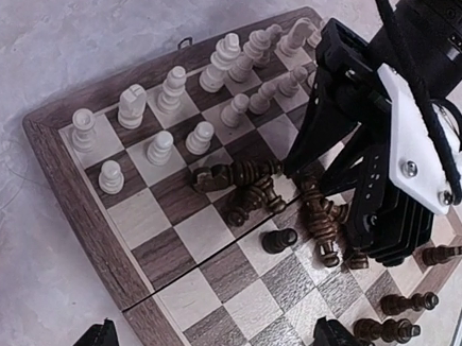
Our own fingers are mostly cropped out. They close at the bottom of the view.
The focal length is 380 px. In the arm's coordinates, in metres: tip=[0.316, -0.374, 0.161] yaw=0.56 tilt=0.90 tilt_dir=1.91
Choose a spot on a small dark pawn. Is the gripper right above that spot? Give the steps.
Small dark pawn: pixel (434, 256)
Spot straight below the gripper: (158, 325)
Error right in the picture ≈ 0.219 m
Error up in the picture ≈ 0.036 m
Picture right, in the arm's axes = (cos(yaw), sin(yaw)) = (cos(0.56), sin(0.56)) = (0.847, 0.531)
Picture up, in the arm's axes = (-sin(yaw), cos(yaw)) = (-0.531, 0.847)
Move = error right × picture right + error up × picture up = 0.219 × (0.847, 0.531) + 0.036 × (-0.531, 0.847) = (0.166, 0.147) m
New position = tip + move = (0.316, -0.374) + (0.166, 0.147) = (0.482, -0.227) m
Distance to move = √(0.166² + 0.147²) = 0.222 m
Lined up (within 0.02 m)? 0.222 ≥ 0.02, so no
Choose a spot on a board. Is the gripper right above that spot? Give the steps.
Board: pixel (224, 313)
Spot straight below the gripper: (158, 325)
Error right in the picture ≈ 0.041 m
Error up in the picture ≈ 0.007 m
Picture right, in the arm's axes = (cos(yaw), sin(yaw)) = (cos(0.56), sin(0.56)) = (0.847, 0.531)
Picture up, in the arm's axes = (-sin(yaw), cos(yaw)) = (-0.531, 0.847)
Move = error right × picture right + error up × picture up = 0.041 × (0.847, 0.531) + 0.007 × (-0.531, 0.847) = (0.031, 0.028) m
New position = tip + move = (0.316, -0.374) + (0.031, 0.028) = (0.347, -0.346) m
Distance to move = √(0.031² + 0.028²) = 0.042 m
Lined up (within 0.02 m)? 0.042 ≥ 0.02, so no
